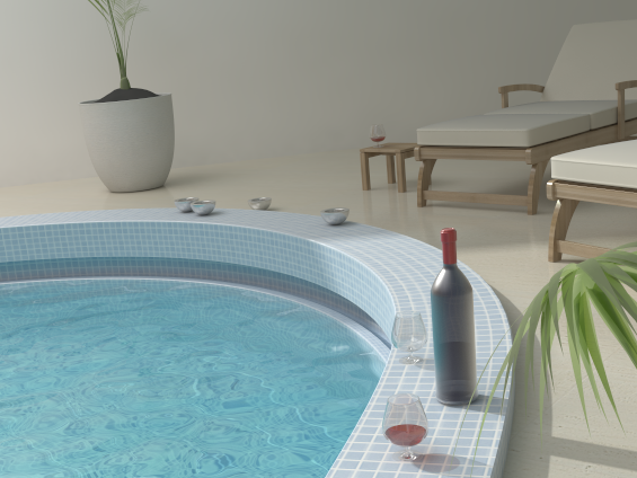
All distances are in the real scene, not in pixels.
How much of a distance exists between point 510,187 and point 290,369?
2.50 metres

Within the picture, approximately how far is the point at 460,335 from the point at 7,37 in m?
6.27

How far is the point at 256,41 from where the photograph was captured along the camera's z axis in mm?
8074

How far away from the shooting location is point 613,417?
2.52 metres

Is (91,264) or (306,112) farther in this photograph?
(306,112)

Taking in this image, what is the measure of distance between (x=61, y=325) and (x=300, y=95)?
396cm

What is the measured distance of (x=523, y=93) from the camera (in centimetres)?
851

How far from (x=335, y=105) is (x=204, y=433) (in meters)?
5.30

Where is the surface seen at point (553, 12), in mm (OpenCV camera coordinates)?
(1922, -1851, 8415)

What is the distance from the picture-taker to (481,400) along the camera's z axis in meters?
2.49

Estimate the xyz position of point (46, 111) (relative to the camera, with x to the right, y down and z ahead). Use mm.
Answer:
(-2156, -1014, 7915)

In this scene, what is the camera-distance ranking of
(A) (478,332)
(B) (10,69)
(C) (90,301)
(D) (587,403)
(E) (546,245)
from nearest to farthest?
(D) (587,403) < (A) (478,332) < (E) (546,245) < (C) (90,301) < (B) (10,69)

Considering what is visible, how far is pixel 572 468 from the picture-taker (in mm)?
2258

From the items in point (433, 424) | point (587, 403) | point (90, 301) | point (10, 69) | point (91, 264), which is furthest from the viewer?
point (10, 69)

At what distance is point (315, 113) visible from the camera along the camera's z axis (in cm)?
826

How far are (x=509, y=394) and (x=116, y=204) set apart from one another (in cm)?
449

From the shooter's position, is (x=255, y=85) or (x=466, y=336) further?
(x=255, y=85)

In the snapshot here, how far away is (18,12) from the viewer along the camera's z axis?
7.74 m

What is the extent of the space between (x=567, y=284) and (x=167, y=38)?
23.8ft

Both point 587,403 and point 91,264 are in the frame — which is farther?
point 91,264

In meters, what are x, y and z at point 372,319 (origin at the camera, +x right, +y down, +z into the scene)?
(0.23, 0.35, 4.32)

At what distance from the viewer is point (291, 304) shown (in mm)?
4761

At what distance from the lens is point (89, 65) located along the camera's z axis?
7902mm
